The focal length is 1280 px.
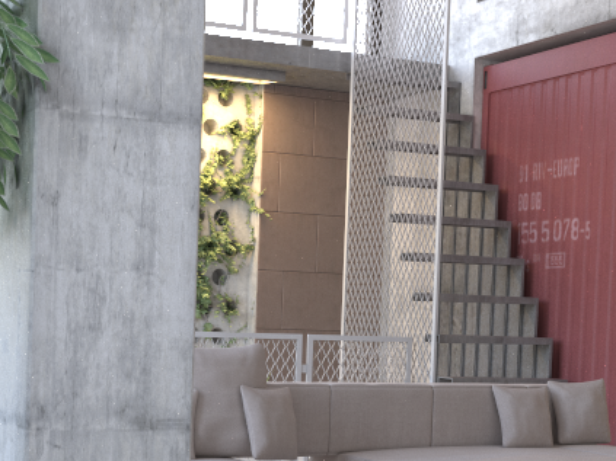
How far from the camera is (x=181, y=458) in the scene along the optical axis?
3.01 meters

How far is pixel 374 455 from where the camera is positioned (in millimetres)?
6368

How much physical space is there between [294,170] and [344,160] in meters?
0.50

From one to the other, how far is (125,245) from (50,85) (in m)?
0.40

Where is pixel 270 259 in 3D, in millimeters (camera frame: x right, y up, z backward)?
(-327, -255, -10937)

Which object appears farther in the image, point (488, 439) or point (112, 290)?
point (488, 439)

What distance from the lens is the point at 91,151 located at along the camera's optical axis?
9.65 feet

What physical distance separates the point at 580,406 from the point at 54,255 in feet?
15.6

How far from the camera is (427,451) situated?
6.51 meters

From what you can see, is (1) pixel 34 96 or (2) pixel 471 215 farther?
(2) pixel 471 215

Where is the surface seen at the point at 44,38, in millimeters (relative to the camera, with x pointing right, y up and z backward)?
(-595, 430, -2903)

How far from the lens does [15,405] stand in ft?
9.64

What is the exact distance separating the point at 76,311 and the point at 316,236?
8.27 meters

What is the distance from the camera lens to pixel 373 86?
11030mm

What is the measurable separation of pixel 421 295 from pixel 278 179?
7.19 feet

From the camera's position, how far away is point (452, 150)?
401 inches

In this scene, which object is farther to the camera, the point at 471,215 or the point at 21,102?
the point at 471,215

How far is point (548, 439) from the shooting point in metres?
6.93

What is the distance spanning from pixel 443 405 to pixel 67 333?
4.19m

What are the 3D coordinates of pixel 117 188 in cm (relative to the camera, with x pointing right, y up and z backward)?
(-44, 10, -297)

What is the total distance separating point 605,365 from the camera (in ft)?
29.7

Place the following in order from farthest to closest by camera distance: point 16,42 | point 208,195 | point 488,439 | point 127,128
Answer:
1. point 208,195
2. point 488,439
3. point 127,128
4. point 16,42

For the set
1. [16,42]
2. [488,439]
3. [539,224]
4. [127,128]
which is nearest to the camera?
[16,42]
